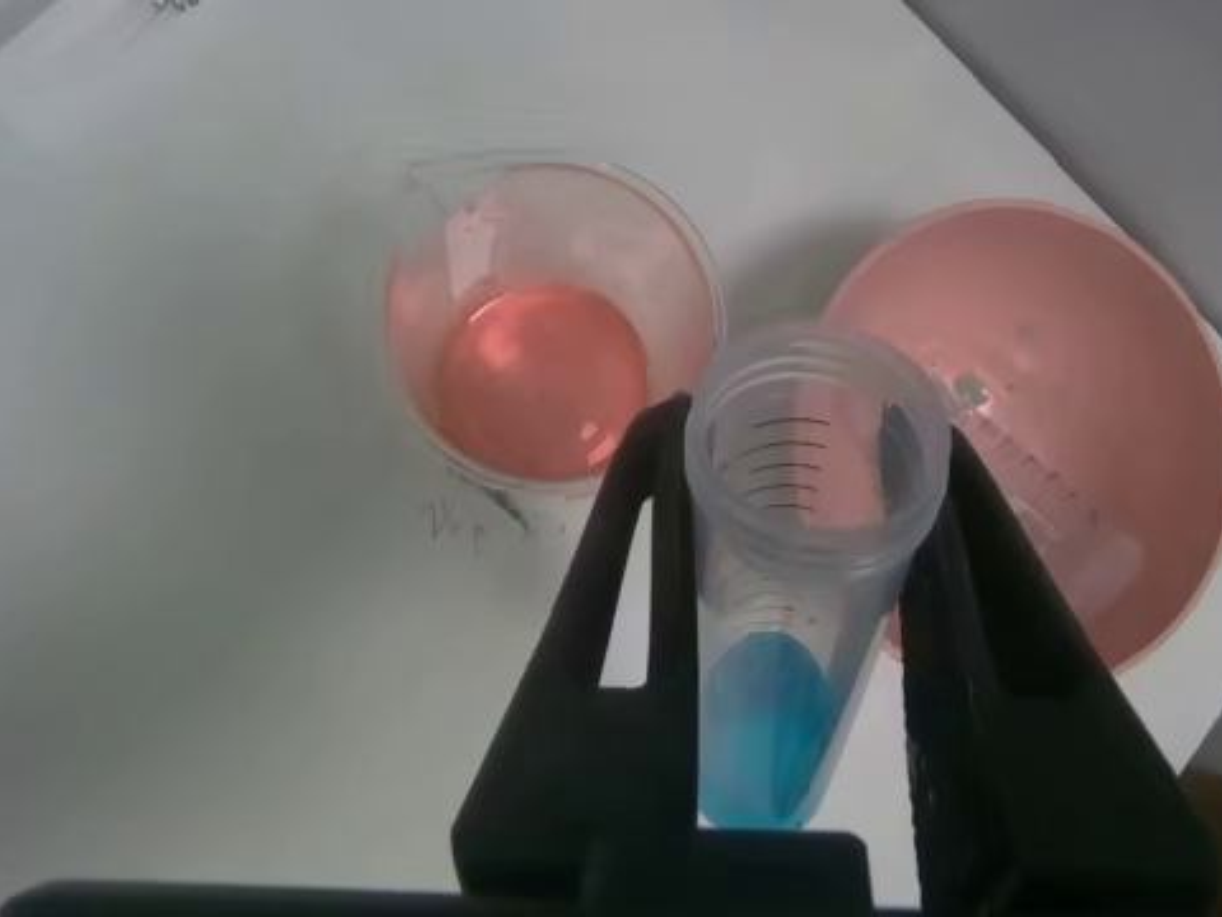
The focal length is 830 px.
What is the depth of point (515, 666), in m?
0.281
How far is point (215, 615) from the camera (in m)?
0.261
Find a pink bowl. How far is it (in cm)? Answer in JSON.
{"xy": [1047, 322], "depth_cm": 29.5}
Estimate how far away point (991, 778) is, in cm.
7.1
